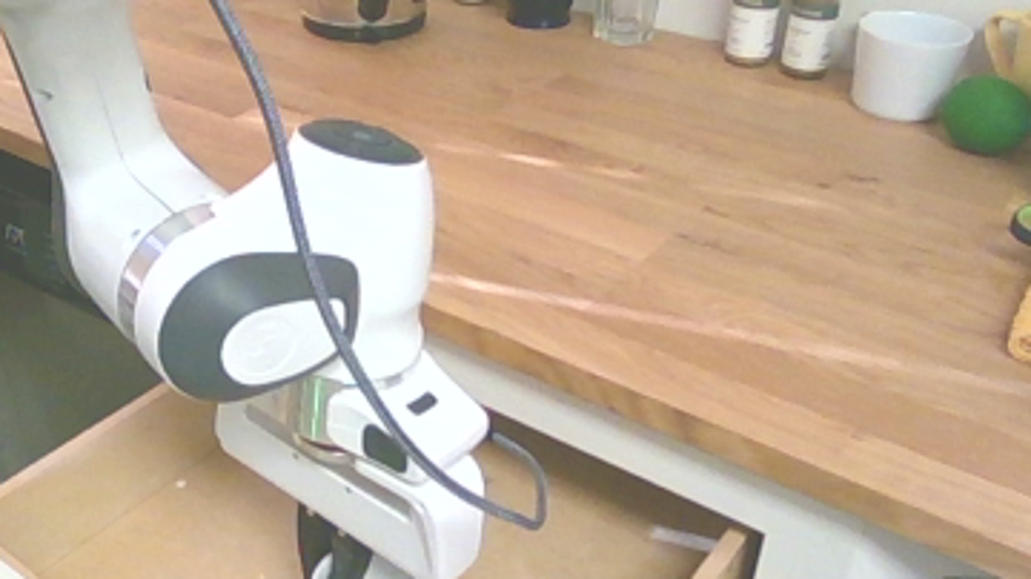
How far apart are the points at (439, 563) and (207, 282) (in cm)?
22.3
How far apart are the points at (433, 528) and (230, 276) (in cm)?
19.6
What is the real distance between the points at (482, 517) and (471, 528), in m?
0.01
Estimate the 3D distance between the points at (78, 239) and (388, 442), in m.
0.20
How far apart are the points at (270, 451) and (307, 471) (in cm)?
3.4
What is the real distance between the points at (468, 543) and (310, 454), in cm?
11.4
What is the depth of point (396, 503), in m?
0.65
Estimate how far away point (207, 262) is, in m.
0.54
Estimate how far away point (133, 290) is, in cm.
56.0
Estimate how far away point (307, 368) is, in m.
0.57
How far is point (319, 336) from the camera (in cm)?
56.6
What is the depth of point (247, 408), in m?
0.73
